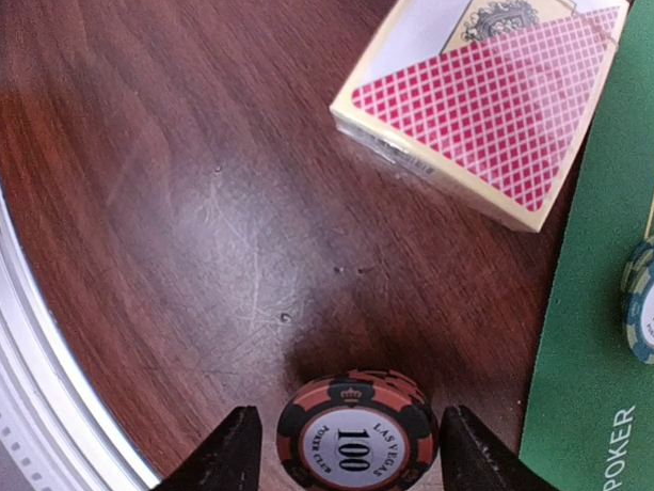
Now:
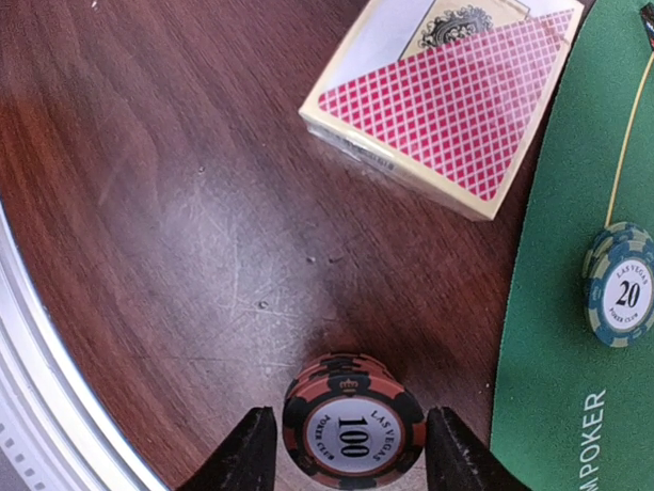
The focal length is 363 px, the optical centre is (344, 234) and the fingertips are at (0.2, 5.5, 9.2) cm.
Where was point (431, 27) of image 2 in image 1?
[475, 19]
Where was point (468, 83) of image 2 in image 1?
[515, 82]
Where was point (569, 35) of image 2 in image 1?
[615, 34]
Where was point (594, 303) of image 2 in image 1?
[633, 319]
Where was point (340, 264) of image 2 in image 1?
[371, 274]
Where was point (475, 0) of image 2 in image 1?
out of view
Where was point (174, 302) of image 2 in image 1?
[188, 312]
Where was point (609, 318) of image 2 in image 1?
[646, 334]
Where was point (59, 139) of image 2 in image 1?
[64, 134]
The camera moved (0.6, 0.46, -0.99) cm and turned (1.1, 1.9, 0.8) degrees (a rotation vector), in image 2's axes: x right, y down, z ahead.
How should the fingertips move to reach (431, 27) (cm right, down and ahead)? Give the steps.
Same point in image 1: (475, 19)
Lens distortion: too large to triangulate
Depth by eye ≈ 9.6 cm
Right of the camera ≈ 2.6 cm
Down from the camera ≈ -6.3 cm
Offset = (right, down, depth) − fingertips = (2.6, -6.3, 9.6) − (0.2, 5.5, 9.2) = (2.4, -11.8, 0.4) cm
If I closed now, would that point be between the fingertips? no
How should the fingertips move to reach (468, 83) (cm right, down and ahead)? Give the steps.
Same point in image 1: (515, 82)
Lens distortion: too large to triangulate
Depth by eye ≈ 9.6 cm
Right of the camera ≈ 3.7 cm
Down from the camera ≈ -4.4 cm
Offset = (right, down, depth) − fingertips = (3.7, -4.4, 9.6) − (0.2, 5.5, 9.2) = (3.5, -9.9, 0.4) cm
If I closed now, would that point be between the fingertips? no
